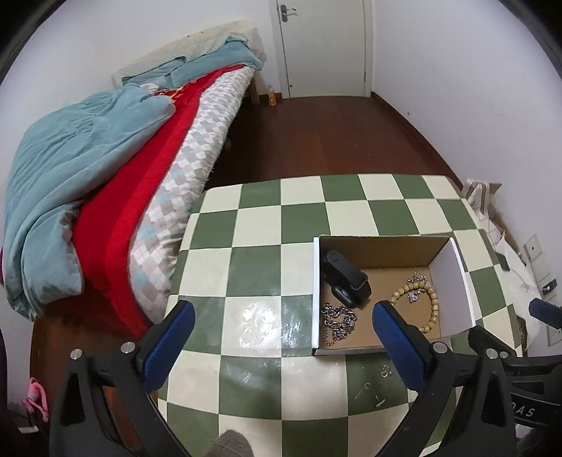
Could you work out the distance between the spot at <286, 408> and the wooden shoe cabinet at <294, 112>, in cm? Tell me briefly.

This photo doesn't show any wooden shoe cabinet.

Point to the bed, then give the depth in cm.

<105, 175>, 40.1 centimetres

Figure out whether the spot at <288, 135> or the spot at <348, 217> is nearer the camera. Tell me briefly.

The spot at <348, 217> is closer to the camera.

